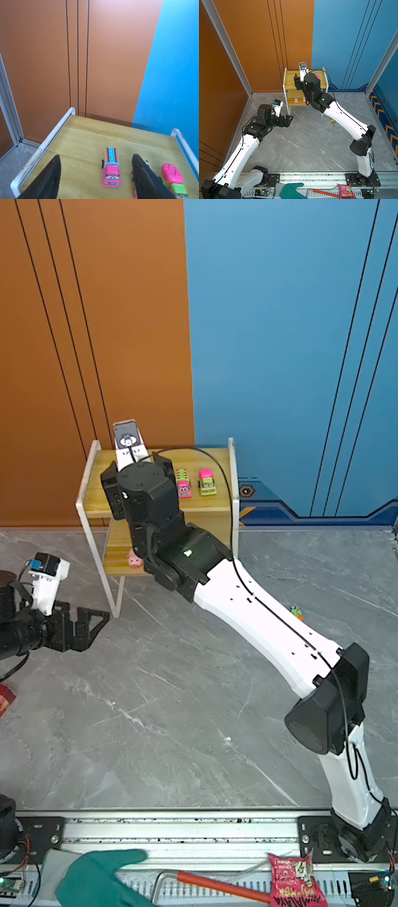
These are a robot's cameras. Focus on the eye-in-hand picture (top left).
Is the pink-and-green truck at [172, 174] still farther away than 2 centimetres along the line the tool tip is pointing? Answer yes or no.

Yes.

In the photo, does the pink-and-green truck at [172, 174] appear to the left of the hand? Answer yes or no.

No.

